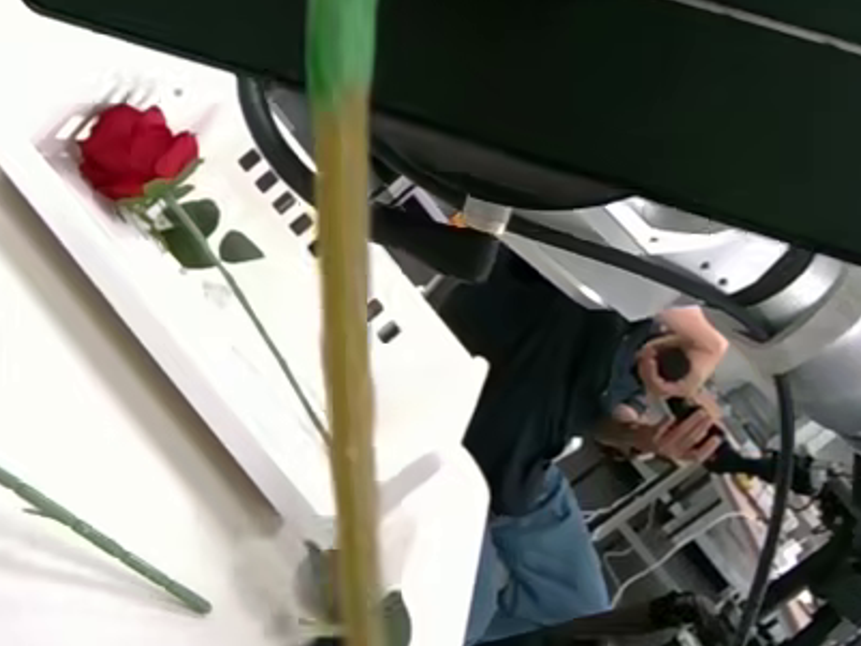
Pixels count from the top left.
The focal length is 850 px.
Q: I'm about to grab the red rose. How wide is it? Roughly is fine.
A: Around 6 centimeters.
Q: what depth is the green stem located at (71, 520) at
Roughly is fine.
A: Around 38 centimeters.
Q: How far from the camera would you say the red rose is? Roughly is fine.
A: Around 60 centimeters.
